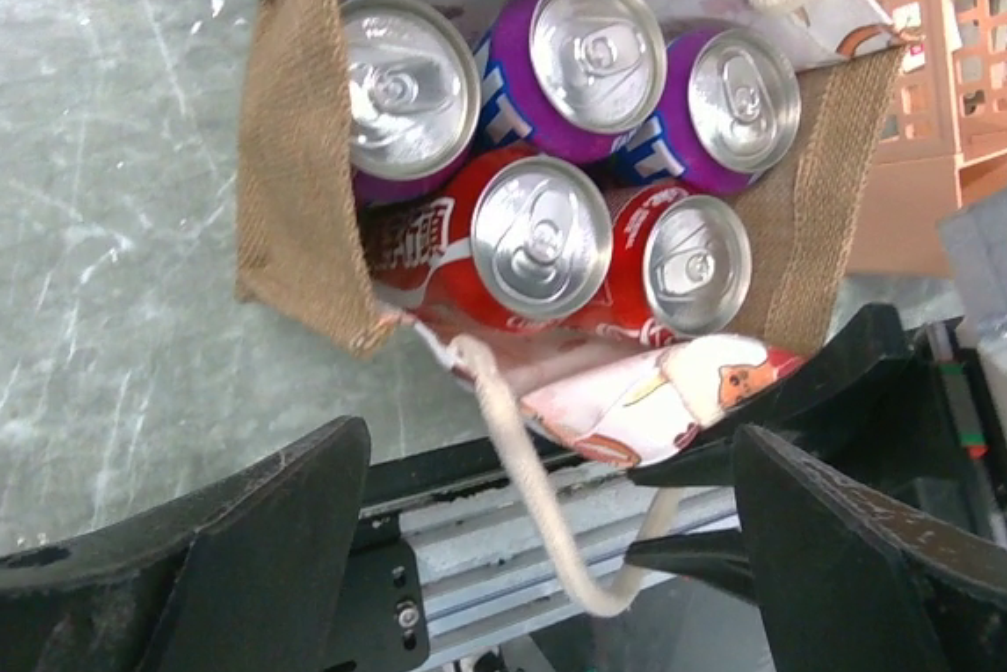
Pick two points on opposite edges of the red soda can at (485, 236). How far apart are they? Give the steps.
Actual size ≈ 5.7 cm
Edge pixels: (454, 178), (535, 330)
Size in the image = √((535 − 454)² + (330 − 178)²) = 172 px
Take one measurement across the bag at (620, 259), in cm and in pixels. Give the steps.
Actual size ≈ 24.4 cm
Edge pixels: (238, 235), (842, 274)
Size in the image = √((842 − 238)² + (274 − 235)²) = 605 px
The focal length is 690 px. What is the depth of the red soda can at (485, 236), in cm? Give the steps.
Distance = focal length × actual size ÷ size in the image = 690 × 5.7 ÷ 172 = 22.9 cm
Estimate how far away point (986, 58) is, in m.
0.407
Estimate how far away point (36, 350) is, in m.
0.272
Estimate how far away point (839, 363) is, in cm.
22.0
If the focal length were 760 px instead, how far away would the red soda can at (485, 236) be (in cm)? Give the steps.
Distance = focal length × actual size ÷ size in the image = 760 × 5.7 ÷ 172 = 25.2 cm
